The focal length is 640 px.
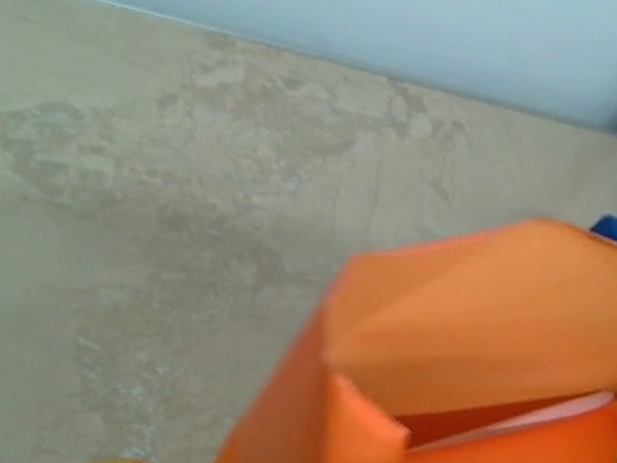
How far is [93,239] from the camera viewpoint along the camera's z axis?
1.107 ft

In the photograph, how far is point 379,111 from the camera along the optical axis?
53.8cm

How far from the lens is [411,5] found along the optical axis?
2.017 ft

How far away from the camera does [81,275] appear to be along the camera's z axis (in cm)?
32.1

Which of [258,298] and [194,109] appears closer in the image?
[258,298]

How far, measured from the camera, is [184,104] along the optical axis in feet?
1.437

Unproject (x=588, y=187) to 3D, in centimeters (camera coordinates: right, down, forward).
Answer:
(28.4, -4.5, 61.8)

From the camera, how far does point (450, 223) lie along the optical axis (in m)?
0.476

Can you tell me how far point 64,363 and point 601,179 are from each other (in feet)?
1.832

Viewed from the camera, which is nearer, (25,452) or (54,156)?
(25,452)

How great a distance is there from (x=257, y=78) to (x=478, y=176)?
203 mm

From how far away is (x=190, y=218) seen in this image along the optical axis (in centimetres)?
37.4

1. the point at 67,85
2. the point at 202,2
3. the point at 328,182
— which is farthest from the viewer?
the point at 202,2

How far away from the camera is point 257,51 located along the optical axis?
519 mm

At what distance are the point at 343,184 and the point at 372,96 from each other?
130 millimetres

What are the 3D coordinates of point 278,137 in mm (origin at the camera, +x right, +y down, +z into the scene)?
(-20, -67, 456)

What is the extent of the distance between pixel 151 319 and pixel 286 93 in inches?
9.41
